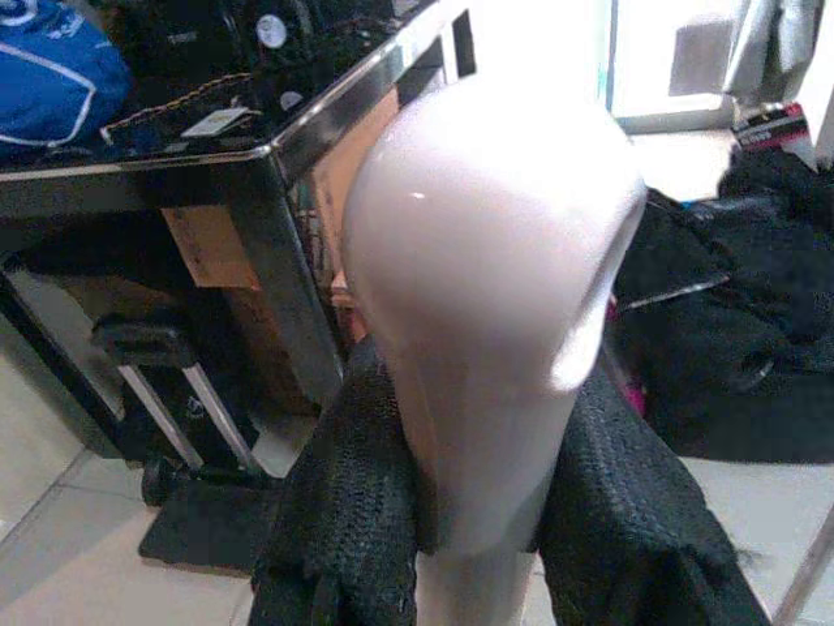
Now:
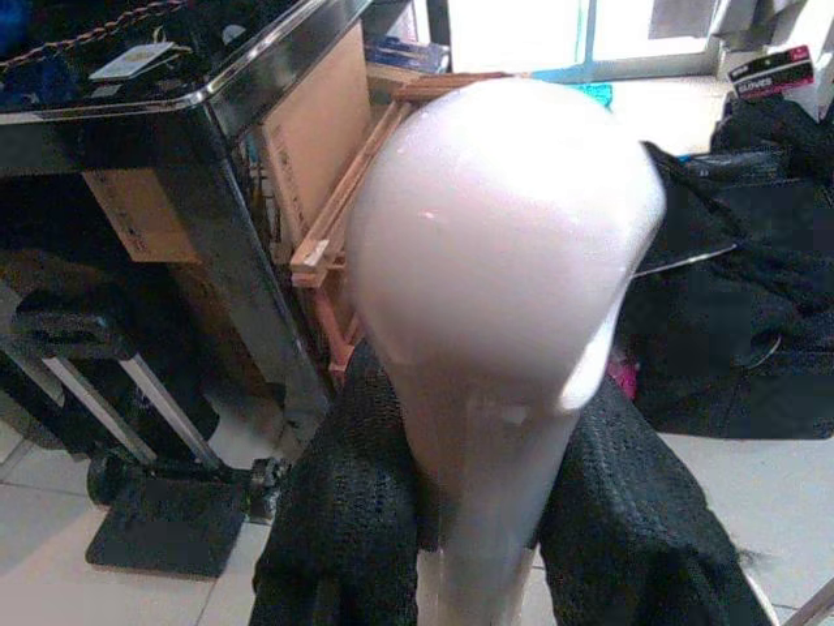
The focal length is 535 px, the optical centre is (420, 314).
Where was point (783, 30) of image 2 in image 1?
[792, 90]
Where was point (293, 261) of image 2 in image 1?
[334, 285]
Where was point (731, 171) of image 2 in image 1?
[734, 215]
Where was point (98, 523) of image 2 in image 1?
[149, 523]
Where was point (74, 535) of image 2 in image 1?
[128, 533]
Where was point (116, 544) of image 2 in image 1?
[165, 542]
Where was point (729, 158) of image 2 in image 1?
[732, 203]
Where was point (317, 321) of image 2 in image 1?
[352, 339]
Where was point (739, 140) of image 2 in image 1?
[742, 187]
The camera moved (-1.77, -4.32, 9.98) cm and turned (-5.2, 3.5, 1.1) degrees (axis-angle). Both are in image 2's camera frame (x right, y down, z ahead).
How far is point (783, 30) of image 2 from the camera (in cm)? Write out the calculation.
Same point in image 1: (792, 90)
Lens distortion: small
Without the rotation = (792, 90) rotated by (5.2, -3.5, -1.1) degrees = (755, 34)
Shift in x = 755 - 783 = -28 px
Pixels from centre = 755 - 420 = 335 px
Depth = (focal length * move right - pixels from centre * move ahead) / shift = (535 * (-1.77) - 335 * 9.98) / (-28) = (-946.95 - 3343.3) / (-28) = -4290.25 / (-28) = 153.2 cm
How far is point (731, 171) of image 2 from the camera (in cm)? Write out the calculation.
Same point in image 1: (734, 215)
Lens distortion: small
Without the rotation = (734, 215) rotated by (5.2, -3.5, -1.1) degrees = (695, 162)
Shift in x = 695 - 731 = -36 px
Pixels from centre = 695 - 420 = 275 px
Depth = (focal length * move right - pixels from centre * move ahead) / shift = (535 * (-1.77) - 275 * 9.98) / (-36) = (-946.95 - 2744.5) / (-36) = -3691.45 / (-36) = 102.5 cm
